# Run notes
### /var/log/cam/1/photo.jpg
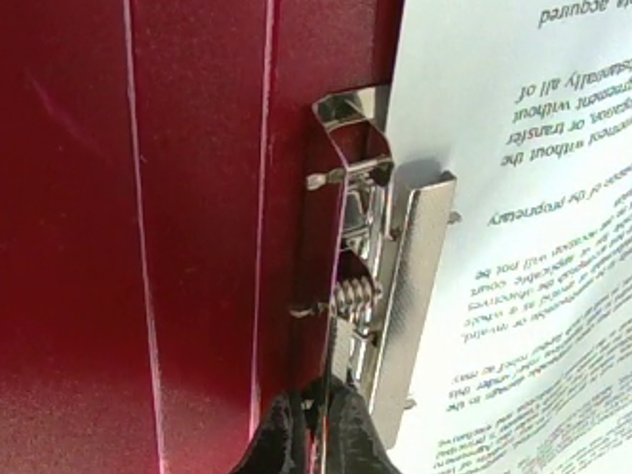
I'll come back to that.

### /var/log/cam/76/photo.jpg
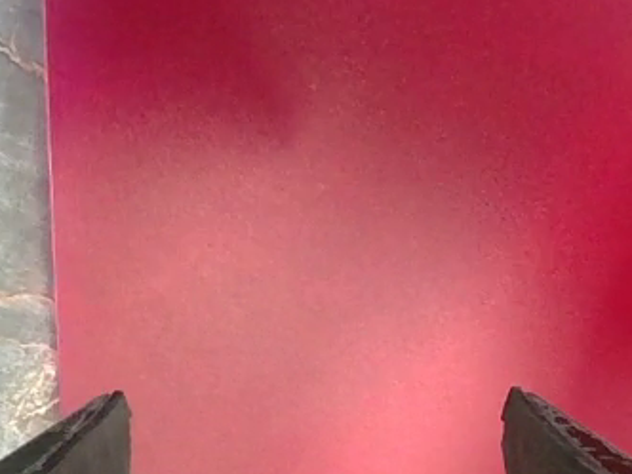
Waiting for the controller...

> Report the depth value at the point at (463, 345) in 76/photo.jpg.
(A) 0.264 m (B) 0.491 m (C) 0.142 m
A
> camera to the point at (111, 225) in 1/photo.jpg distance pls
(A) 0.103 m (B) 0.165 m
A
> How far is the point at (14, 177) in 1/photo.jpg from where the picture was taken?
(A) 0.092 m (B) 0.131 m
A
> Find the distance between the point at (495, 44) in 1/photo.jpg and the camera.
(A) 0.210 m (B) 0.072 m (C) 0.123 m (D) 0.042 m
C
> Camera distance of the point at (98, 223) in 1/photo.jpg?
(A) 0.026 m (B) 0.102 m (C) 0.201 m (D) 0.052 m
B
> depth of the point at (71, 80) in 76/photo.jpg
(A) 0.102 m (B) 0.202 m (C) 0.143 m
B
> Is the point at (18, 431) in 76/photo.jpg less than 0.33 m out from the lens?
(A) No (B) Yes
B
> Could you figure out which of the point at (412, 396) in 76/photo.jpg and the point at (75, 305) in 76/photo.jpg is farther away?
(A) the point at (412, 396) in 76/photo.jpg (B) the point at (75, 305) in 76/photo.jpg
A
